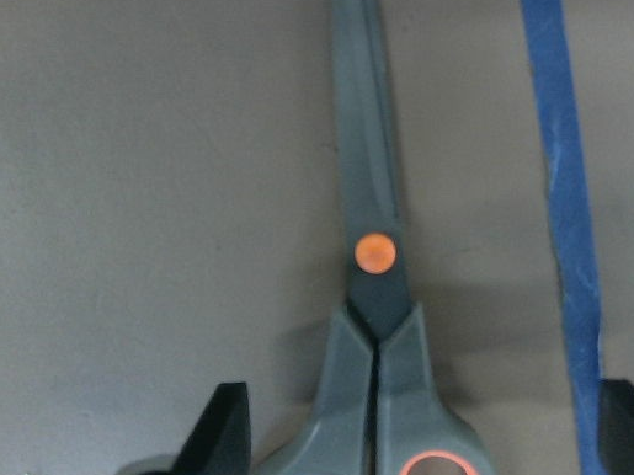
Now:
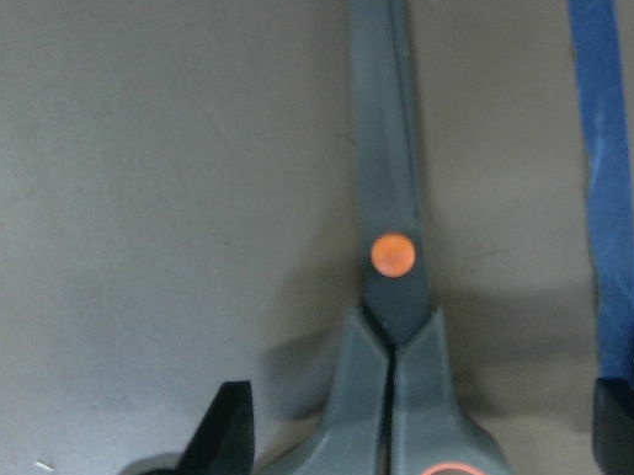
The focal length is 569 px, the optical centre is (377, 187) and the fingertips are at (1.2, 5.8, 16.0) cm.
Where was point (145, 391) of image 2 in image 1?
[138, 396]
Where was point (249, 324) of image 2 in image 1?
[240, 325]
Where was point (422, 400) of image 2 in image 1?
[405, 391]
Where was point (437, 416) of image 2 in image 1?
[419, 406]
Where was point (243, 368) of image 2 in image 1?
[234, 368]
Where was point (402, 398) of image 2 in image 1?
[386, 389]
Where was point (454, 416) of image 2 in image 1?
[435, 406]
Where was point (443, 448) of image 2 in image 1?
[426, 437]
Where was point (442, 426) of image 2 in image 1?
[424, 416]
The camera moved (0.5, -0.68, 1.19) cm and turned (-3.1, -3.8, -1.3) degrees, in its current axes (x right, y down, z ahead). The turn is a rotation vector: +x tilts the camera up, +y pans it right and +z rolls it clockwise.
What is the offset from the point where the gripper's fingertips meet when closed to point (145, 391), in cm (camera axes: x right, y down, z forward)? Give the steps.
Same point in image 1: (138, 396)
Lens distortion: small
With the camera's turn undone = (138, 396) rotated by (3.1, 3.8, 1.3) degrees = (181, 352)
Shift in y = 352 - 391 = -39 px
Pixels from centre = 352 - 187 = 165 px
Depth = (focal length * move down - pixels from centre * move ahead) / shift = (569 * (-0.68) - 165 * 1.19) / (-39) = (-386.92 - 196.35) / (-39) = -583.27 / (-39) = 15.0 cm
Right of the camera = (x - centre x) * depth / focal length = (145 - 377) * 15.0 / 569 = -6.1 cm
Down from the camera = (y - centre y) * depth / focal length = (391 - 187) * 15.0 / 569 = 5.4 cm
Offset = (right, down, depth) - fingertips = (-6.1, 5.4, 15.0) - (1.2, 5.8, 16.0) = (-7.3, -0.4, -1.0) cm
Between the fingers? no
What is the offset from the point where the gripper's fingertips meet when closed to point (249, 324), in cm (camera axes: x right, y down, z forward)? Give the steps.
Same point in image 1: (240, 325)
Lens distortion: small
With the camera's turn undone = (240, 325) rotated by (3.1, 3.8, 1.3) degrees = (278, 289)
Shift in y = 289 - 324 = -35 px
Pixels from centre = 289 - 187 = 102 px
Depth = (focal length * move down - pixels from centre * move ahead) / shift = (569 * (-0.68) - 102 * 1.19) / (-35) = (-386.92 - 121.38) / (-35) = -508.3 / (-35) = 14.5 cm
Right of the camera = (x - centre x) * depth / focal length = (249 - 377) * 14.5 / 569 = -3.3 cm
Down from the camera = (y - centre y) * depth / focal length = (324 - 187) * 14.5 / 569 = 3.5 cm
Offset = (right, down, depth) - fingertips = (-3.3, 3.5, 14.5) - (1.2, 5.8, 16.0) = (-4.5, -2.3, -1.5) cm
Between the fingers? no
